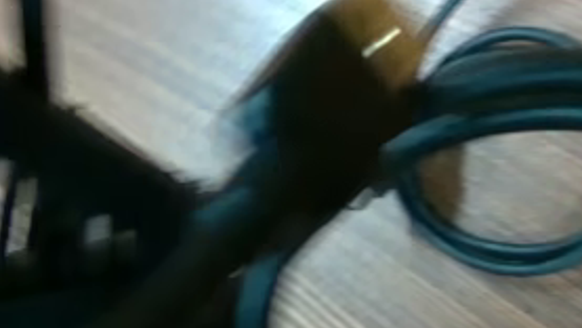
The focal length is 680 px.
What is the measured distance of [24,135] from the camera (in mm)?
91

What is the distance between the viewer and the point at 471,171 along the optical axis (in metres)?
0.296

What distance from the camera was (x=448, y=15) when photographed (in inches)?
12.21

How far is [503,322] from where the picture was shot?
28.1 cm

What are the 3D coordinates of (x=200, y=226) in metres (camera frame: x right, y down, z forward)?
(-0.013, 0.009, 0.099)

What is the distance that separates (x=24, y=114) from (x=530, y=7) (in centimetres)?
25.0

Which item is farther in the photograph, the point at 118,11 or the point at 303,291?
the point at 118,11

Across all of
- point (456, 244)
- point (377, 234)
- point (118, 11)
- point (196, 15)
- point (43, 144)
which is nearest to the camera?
point (43, 144)

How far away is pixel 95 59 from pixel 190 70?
0.241ft

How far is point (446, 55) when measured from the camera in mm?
308

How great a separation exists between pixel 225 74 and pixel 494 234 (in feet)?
0.533

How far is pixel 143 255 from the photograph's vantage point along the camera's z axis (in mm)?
99

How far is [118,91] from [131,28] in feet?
0.123

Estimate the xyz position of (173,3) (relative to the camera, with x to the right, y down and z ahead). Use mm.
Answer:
(-66, -89, 389)

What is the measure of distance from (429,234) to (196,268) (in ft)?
0.699

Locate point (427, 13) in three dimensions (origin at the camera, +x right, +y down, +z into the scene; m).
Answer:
(0.061, -0.067, 0.315)

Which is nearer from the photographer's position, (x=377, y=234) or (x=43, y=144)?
(x=43, y=144)

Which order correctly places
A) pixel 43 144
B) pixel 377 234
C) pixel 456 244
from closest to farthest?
pixel 43 144, pixel 456 244, pixel 377 234

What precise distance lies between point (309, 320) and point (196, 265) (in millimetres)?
235

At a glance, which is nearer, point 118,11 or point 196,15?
point 196,15

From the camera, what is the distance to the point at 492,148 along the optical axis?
0.961ft

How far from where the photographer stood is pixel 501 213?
287 mm

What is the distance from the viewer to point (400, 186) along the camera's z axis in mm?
307
